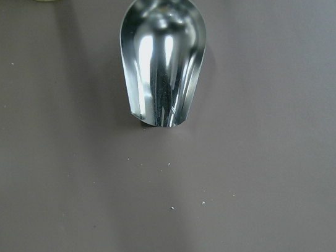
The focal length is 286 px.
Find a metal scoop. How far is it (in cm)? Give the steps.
Location: (163, 60)
Edge pixels: (122, 63), (202, 63)
Size in pixels = 202 - 122 = 80 px
Physical size ~ 8.9 cm
Distance = focal length * physical size / size in pixels = 286 * 8.9 / 80 = 31.8 cm
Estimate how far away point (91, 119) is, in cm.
36.6
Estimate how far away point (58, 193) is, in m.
0.38
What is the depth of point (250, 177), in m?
0.35
